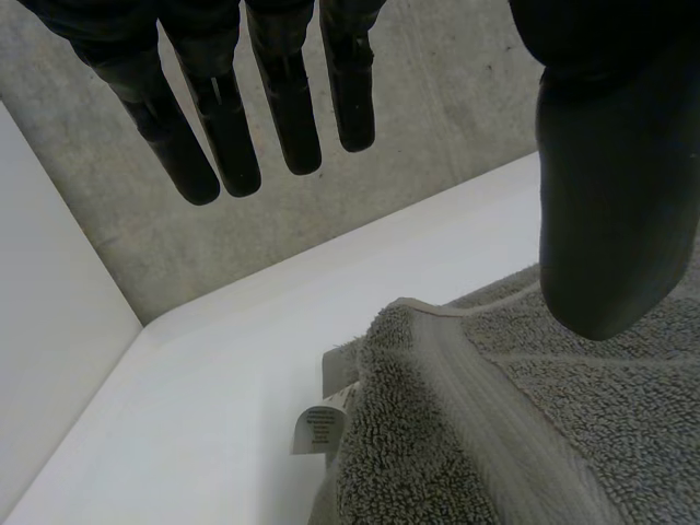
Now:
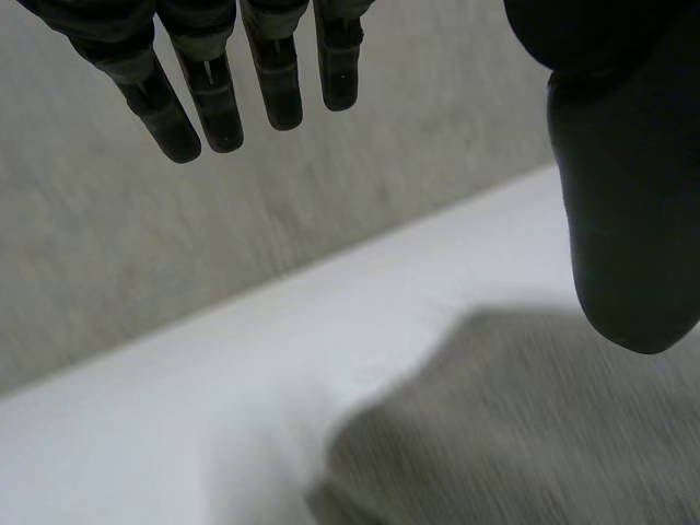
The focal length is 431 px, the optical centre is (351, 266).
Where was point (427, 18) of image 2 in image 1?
out of view
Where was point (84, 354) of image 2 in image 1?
[287, 251]
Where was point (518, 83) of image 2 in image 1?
out of view
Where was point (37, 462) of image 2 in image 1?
[278, 320]
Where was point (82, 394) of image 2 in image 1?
[295, 278]
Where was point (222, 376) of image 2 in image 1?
[425, 258]
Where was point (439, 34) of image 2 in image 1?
out of view
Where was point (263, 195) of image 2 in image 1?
[442, 98]
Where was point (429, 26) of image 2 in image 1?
out of view
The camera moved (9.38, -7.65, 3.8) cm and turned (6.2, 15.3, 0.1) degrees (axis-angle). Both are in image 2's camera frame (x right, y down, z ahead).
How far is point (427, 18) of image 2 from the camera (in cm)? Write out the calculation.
Same point in image 1: out of view, so can't triangulate
Estimated depth ≈ 71.9 cm
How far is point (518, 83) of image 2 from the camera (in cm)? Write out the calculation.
Same point in image 1: out of view, so can't triangulate
Estimated depth ≈ 82.4 cm
